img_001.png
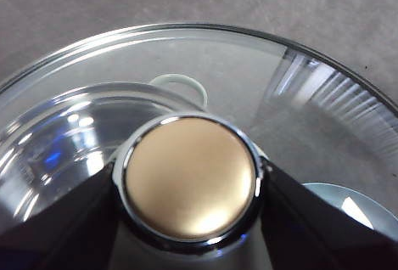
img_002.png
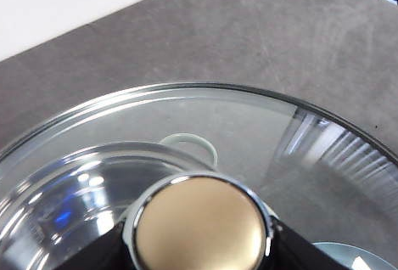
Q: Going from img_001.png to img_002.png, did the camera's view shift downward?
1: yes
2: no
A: 2
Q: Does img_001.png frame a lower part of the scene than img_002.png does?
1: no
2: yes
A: 2
